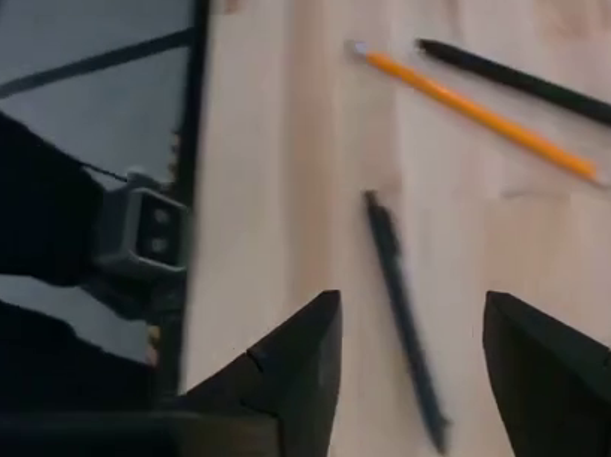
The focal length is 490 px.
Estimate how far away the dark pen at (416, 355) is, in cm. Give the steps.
Actual span: about 14.5 cm
Opposite edges: (372, 191), (443, 455)
Apparent span = sqrt((443 - 372)^2 + (455 - 191)^2) = 273 px
Distance from the camera = focal length * actual span / apparent span = 490 * 14.5 / 273 = 26.0 cm
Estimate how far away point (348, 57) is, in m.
0.324
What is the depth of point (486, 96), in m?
0.286
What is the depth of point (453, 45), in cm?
30.3
